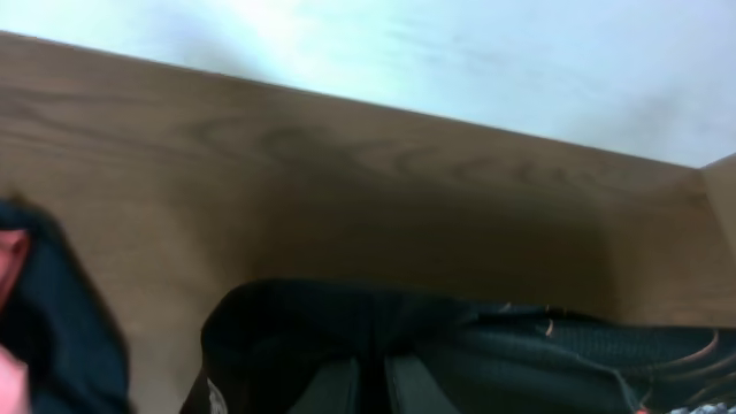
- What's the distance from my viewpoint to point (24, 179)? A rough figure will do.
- 40 cm
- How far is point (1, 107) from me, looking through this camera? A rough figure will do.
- 42 cm
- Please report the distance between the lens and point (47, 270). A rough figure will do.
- 35 cm
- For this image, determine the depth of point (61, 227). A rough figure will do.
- 39 cm
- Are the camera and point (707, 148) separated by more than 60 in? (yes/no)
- no
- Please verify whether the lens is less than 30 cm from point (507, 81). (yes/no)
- no
